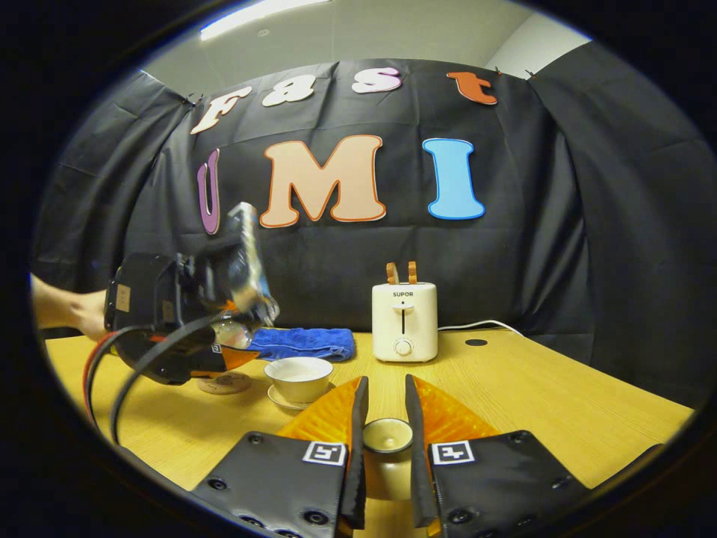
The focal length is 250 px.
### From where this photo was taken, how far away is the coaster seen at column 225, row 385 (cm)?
Maybe 30 cm.

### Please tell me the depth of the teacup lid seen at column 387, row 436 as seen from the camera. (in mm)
Close to 85 mm.

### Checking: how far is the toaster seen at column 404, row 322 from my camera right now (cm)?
About 43 cm from the camera.

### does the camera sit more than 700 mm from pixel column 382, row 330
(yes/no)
no

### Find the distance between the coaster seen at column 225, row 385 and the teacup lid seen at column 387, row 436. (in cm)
Straight line: 34 cm.

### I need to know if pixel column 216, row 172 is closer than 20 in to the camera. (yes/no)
no

